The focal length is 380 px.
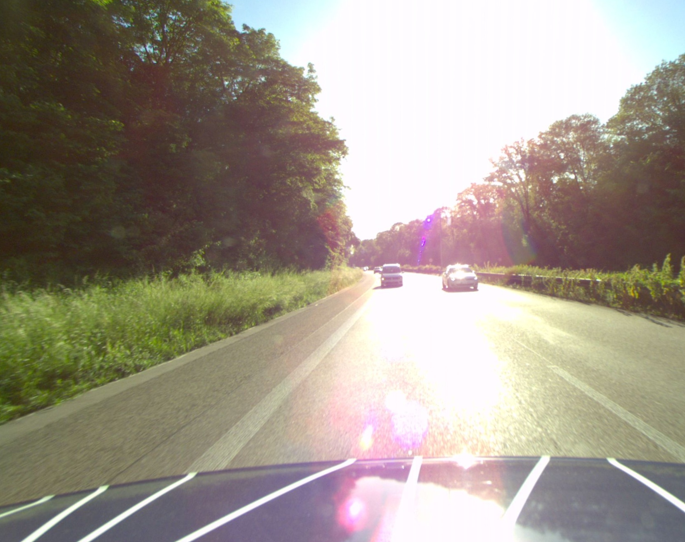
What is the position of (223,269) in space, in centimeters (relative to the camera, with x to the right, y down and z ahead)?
(-527, -7, 1919)

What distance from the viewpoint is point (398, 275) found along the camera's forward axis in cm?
2922

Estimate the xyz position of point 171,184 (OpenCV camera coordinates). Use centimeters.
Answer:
(-664, -353, 1708)

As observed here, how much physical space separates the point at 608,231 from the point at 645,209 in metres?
9.04

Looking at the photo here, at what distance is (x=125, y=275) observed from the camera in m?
13.1

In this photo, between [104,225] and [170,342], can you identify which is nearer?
[170,342]

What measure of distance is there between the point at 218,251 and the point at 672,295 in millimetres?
17931

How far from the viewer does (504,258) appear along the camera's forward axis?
71030 millimetres

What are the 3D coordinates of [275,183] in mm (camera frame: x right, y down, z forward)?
(-3939, -5591, 25502)

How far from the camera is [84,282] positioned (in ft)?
38.8

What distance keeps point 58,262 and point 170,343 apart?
5247 mm

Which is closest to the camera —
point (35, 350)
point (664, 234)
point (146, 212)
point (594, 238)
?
point (35, 350)

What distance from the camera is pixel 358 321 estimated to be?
11.9m

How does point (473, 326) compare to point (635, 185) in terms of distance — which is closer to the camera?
point (473, 326)

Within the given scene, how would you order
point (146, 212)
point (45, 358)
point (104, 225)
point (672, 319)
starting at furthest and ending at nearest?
point (146, 212), point (104, 225), point (672, 319), point (45, 358)

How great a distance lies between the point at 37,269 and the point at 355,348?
8848 millimetres

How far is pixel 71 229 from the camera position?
11.9 metres

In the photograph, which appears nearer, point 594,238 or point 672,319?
point 672,319

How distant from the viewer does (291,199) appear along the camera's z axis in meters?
26.6

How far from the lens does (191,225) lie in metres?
17.1

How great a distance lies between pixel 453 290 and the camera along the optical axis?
24.7 meters

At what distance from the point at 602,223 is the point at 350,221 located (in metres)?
28.5

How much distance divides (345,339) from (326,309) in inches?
280
